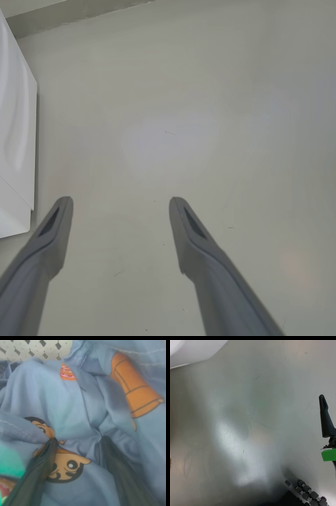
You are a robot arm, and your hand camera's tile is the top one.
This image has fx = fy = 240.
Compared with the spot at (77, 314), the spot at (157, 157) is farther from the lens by 5.6 inches.
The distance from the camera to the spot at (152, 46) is 26.0 inches.
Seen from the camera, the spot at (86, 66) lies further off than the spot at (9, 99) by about 9.7 inches.
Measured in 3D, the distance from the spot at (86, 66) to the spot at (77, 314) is 22.9 inches.
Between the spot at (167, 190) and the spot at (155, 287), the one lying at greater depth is the spot at (167, 190).
